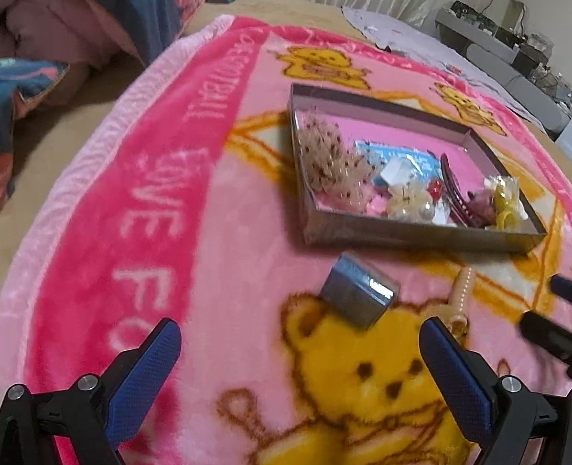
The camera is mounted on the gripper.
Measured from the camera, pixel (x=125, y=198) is 22.7 centimetres away.
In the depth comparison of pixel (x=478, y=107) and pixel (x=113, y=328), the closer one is pixel (x=113, y=328).
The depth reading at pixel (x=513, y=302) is 22.3 centimetres.
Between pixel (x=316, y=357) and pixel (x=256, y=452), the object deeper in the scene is pixel (x=316, y=357).
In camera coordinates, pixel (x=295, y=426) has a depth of 14.0 centimetres.
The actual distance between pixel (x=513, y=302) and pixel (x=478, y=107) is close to 62.1 centimetres.
